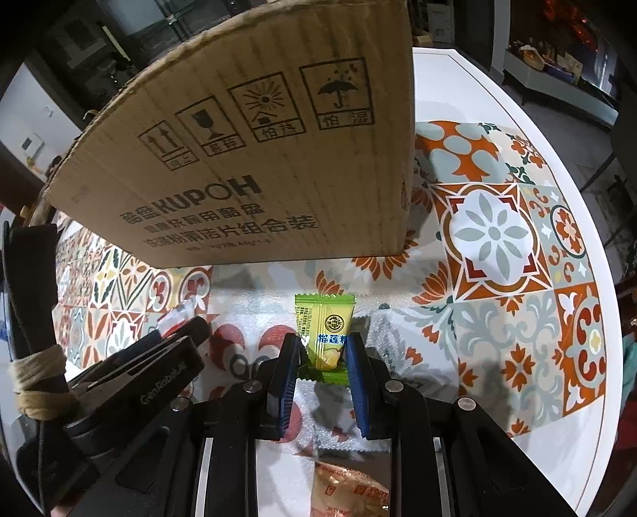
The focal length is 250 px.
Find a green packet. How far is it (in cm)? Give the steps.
Position in the image: (323, 316)
Edge pixels: (323, 381), (325, 294)
Size in pixels = √((325 - 323)² + (381 - 294)²) = 87 px
Real size ≈ 4.3 cm
Distance = focal length · real size / size in pixels = 250 · 4.3 / 87 = 12.4 cm
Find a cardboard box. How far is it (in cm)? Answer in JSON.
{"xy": [266, 140], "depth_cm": 7.1}
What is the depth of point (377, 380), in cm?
8.0
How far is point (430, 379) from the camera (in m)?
0.128
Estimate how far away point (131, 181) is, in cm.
8.3
